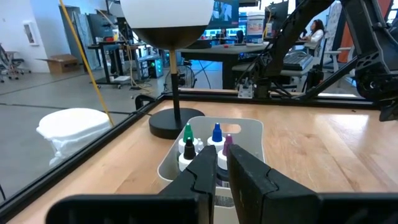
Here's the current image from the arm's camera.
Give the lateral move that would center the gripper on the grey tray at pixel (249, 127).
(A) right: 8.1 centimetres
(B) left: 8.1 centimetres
(A) right: 8.1 centimetres

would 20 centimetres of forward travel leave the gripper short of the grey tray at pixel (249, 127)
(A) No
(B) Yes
(B) Yes

